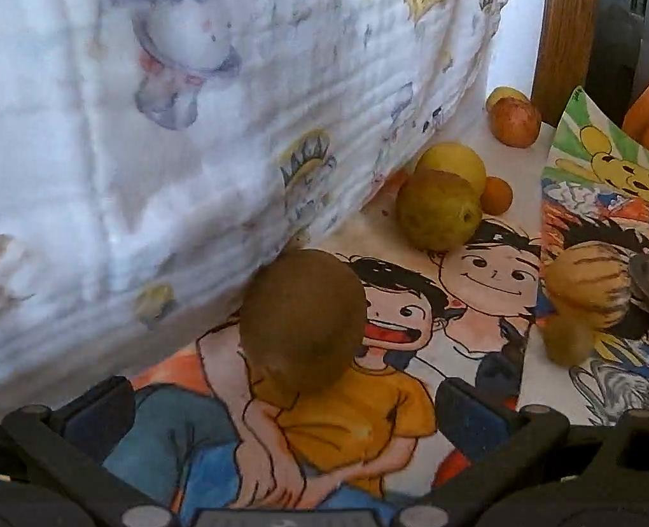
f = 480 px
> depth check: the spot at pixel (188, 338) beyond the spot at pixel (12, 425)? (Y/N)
Y
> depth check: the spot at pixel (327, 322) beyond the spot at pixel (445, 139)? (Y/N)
N
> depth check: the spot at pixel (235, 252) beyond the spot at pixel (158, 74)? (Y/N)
Y
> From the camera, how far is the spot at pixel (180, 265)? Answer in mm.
about 138 mm
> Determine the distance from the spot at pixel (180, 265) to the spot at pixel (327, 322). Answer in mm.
about 67 mm
